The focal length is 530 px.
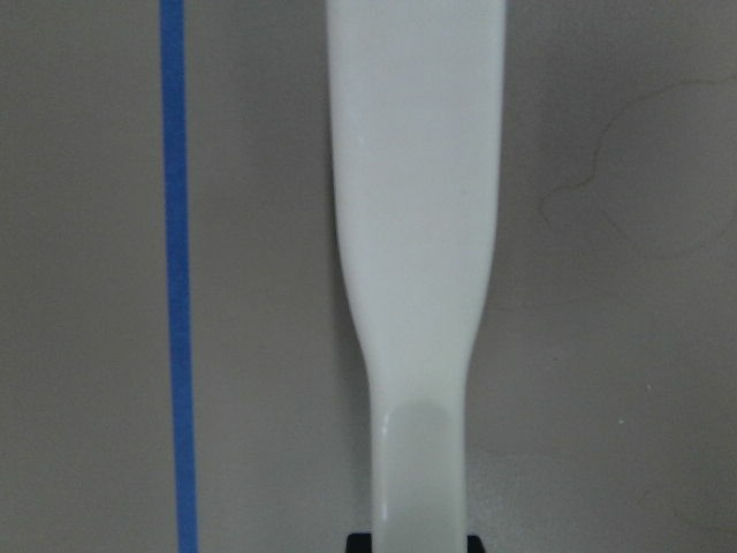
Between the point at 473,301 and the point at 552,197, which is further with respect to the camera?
the point at 552,197

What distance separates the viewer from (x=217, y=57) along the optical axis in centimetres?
22.0

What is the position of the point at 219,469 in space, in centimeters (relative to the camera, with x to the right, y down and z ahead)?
(-7.3, 9.5, 25.9)

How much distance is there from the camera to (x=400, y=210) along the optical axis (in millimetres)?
143

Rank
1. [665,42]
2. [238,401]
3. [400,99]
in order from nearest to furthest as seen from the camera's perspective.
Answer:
[400,99]
[665,42]
[238,401]

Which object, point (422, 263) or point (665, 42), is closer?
point (422, 263)

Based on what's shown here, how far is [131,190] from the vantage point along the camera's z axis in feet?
0.769

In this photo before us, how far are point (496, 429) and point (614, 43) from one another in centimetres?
17.2

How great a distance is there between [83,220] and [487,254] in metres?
0.185

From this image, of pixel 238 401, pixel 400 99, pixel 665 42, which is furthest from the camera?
pixel 238 401

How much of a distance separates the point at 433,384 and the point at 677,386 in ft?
0.499

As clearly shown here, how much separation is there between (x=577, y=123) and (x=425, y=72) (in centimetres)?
10.6

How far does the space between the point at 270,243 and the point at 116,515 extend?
162 mm

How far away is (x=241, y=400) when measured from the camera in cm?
25.1

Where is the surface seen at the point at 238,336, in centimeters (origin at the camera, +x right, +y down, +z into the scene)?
(-6.0, 2.9, 24.5)

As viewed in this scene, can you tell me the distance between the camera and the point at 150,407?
0.255 metres

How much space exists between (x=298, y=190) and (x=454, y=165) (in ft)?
0.335

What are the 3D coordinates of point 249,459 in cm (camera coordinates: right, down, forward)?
(-5.8, 8.9, 25.8)

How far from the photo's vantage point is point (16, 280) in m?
0.247

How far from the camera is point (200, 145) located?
228 mm

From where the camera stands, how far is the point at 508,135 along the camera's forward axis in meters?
0.220

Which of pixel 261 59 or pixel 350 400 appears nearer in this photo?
pixel 261 59

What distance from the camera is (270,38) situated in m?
0.218
